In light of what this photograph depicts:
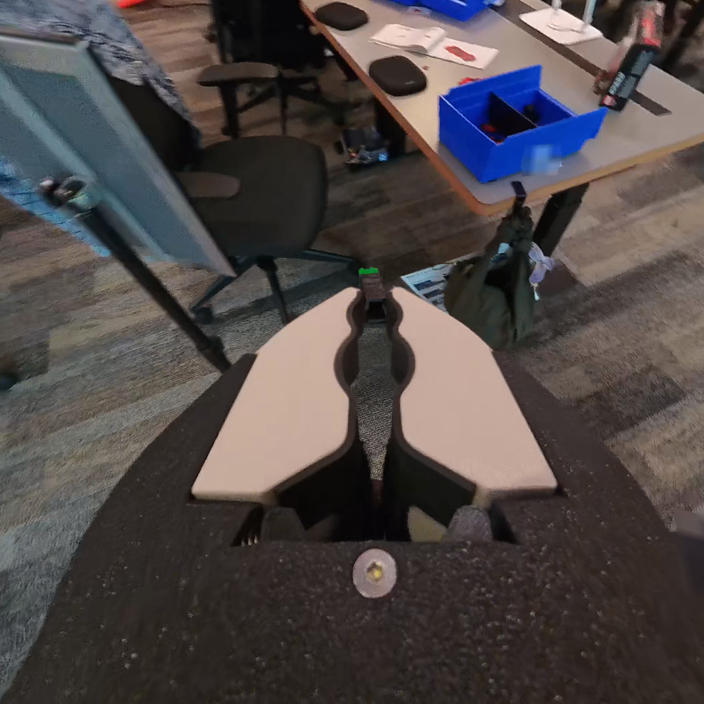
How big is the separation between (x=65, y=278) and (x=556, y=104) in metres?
1.891

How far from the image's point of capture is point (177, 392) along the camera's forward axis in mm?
1346

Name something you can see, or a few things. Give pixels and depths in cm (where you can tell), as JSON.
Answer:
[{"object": "stand", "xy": [55, 144], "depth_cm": 37.3}, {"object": "dark bag", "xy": [493, 305], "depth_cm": 90.1}, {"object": "blue bin", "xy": [514, 132]}, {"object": "open instruction booklet", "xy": [431, 44], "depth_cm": 98.3}, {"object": "black office chair", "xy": [250, 196], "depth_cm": 111.9}]

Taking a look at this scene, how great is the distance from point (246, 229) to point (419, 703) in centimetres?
113.0

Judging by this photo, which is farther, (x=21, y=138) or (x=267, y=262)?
(x=267, y=262)

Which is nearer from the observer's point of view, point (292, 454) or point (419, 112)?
point (292, 454)

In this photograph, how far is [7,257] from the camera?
5.585 feet

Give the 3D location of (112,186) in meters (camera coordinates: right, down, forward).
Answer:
(-0.267, -0.190, 0.418)

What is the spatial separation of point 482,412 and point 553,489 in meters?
0.019

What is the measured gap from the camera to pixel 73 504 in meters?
1.206

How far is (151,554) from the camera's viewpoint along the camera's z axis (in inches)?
2.41

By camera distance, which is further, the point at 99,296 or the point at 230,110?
the point at 99,296

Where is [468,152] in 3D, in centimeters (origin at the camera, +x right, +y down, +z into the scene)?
(24.9, -42.2, 72.0)

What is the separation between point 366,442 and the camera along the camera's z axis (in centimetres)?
121.3

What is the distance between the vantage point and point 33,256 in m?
1.691

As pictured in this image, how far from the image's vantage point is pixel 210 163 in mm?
1206

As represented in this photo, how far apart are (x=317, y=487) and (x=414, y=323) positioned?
53 mm

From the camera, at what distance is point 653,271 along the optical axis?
1.415 meters
